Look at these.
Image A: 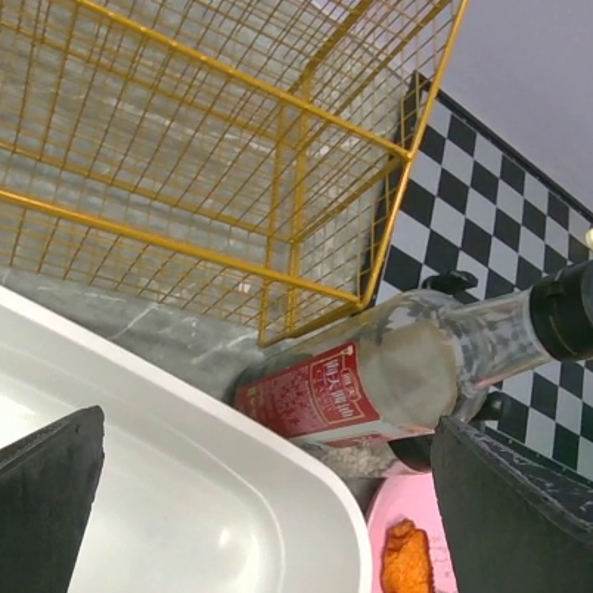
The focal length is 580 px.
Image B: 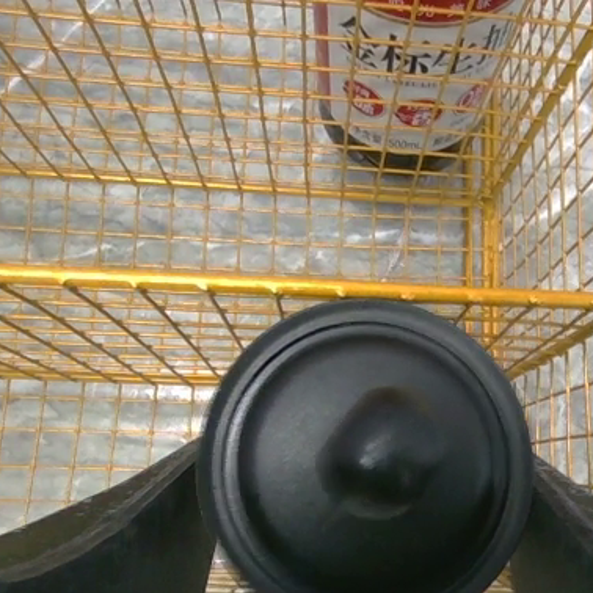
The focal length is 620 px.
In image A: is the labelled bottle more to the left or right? Right.
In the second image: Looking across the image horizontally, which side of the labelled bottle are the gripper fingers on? Left.
